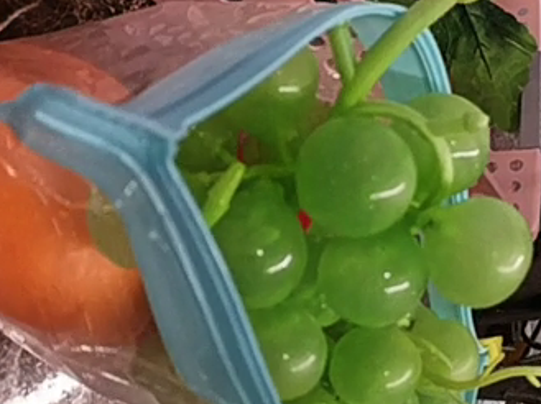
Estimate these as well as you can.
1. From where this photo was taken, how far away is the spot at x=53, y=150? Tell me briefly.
The spot at x=53, y=150 is at a depth of 6 centimetres.
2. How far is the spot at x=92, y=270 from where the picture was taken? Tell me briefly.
The depth of the spot at x=92, y=270 is 8 centimetres.
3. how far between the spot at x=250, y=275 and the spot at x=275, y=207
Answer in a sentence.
A straight line from the spot at x=250, y=275 to the spot at x=275, y=207 would be 1 centimetre long.
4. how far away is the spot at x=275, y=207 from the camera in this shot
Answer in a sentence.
As far as I can tell, the spot at x=275, y=207 is 9 centimetres from the camera.
